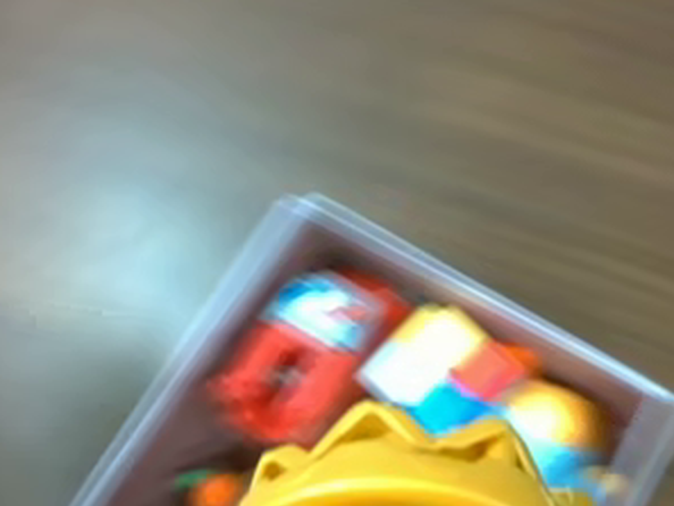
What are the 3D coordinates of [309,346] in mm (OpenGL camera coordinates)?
(-12, -46, -364)

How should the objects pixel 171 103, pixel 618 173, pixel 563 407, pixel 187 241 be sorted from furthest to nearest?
pixel 171 103 → pixel 187 241 → pixel 618 173 → pixel 563 407

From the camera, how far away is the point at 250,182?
1.529 ft

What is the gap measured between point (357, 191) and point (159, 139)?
138 mm

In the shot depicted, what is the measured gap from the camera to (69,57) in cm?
53.7

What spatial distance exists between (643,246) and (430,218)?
12.2 cm

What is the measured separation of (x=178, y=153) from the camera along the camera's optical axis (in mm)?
486

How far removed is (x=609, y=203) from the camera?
410mm

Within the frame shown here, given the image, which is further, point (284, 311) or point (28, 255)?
point (28, 255)

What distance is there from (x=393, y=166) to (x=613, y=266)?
5.63 inches

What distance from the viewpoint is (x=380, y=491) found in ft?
0.259

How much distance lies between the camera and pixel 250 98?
491mm

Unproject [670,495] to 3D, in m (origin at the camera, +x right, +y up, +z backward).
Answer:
(0.166, -0.121, -0.344)

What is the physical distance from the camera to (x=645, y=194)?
1.335 ft

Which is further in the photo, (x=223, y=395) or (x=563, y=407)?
(x=223, y=395)

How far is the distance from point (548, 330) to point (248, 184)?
0.682 feet

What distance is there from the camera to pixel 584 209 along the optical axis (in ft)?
1.350

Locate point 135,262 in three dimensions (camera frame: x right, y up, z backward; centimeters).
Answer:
(-12.0, -0.6, -46.2)

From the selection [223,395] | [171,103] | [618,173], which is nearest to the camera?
[223,395]

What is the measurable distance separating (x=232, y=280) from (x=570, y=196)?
203 millimetres

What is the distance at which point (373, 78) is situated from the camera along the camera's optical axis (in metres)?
0.476

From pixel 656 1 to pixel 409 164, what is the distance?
0.190 metres
